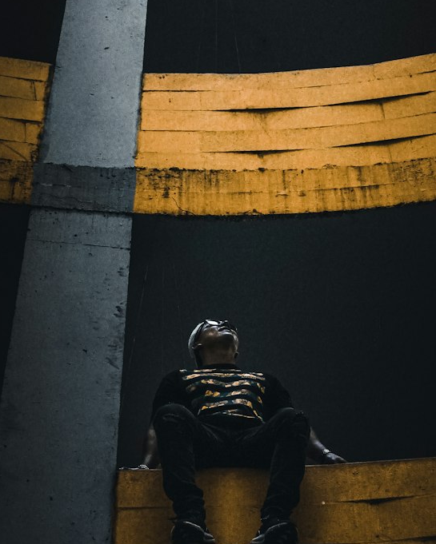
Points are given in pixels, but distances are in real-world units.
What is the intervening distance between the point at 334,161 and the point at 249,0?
2376mm

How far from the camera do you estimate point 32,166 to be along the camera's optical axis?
7.04m

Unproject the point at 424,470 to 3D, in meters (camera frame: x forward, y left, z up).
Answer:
(5.38, -1.35, -1.29)

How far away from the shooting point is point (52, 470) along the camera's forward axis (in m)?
5.66

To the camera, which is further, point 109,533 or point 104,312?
point 104,312

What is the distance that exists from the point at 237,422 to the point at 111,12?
4624 mm

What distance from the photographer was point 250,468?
17.4ft

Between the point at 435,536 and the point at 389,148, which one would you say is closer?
the point at 435,536

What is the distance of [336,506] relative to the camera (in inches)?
209

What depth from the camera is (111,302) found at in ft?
21.3

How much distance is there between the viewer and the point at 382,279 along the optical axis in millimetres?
7480

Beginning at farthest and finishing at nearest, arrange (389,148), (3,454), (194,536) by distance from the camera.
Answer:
(389,148) > (3,454) > (194,536)

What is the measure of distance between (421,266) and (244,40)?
9.68ft

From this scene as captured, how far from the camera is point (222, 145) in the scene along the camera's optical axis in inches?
287

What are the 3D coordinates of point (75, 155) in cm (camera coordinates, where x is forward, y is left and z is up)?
(714, 125, 103)

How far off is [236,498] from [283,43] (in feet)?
15.8

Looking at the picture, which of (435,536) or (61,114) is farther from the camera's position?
(61,114)

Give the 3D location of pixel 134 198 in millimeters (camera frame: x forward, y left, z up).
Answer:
(7034, 719, 641)

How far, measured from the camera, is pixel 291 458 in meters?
4.87

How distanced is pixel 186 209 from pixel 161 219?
230 millimetres

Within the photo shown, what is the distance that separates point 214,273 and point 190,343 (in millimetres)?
1773

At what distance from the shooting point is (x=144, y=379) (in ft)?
25.0

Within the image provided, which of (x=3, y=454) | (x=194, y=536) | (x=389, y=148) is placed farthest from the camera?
(x=389, y=148)
